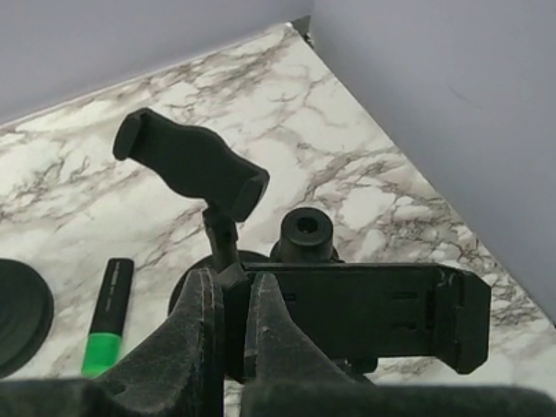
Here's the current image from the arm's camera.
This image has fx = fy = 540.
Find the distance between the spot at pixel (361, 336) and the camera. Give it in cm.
Roughly 15.9 cm.
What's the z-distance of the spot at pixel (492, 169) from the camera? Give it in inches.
Depth: 19.5 in.
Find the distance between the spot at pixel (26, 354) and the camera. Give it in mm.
Approximately 425 mm.
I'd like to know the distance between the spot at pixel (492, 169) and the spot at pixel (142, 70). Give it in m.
It's about 0.398 m.
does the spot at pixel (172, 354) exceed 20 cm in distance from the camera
no
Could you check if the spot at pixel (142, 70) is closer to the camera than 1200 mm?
yes
